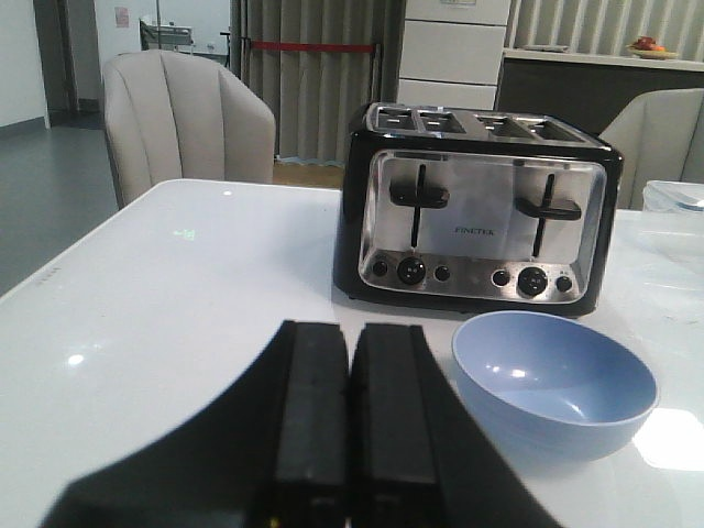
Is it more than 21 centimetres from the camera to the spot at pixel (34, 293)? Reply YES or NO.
YES
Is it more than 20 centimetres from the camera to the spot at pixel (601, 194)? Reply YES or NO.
YES
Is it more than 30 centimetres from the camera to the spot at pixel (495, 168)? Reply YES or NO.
YES
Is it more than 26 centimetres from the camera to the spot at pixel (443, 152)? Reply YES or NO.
YES
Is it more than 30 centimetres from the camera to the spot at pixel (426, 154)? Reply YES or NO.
YES
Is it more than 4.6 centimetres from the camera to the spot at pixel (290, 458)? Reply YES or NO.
YES
